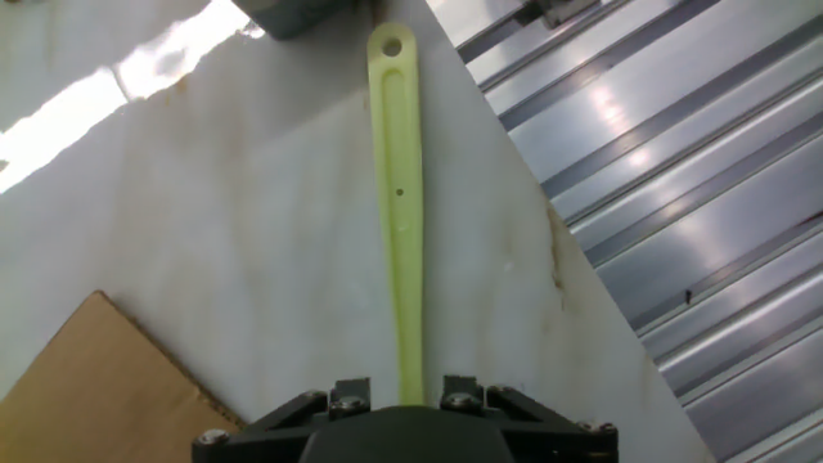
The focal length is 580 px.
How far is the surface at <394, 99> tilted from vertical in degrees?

88

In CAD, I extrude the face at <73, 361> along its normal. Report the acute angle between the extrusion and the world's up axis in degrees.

0

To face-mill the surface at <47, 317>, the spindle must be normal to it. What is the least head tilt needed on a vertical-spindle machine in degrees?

0

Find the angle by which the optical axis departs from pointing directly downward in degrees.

5

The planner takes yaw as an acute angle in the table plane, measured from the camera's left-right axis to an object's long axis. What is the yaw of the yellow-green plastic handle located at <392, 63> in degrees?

86

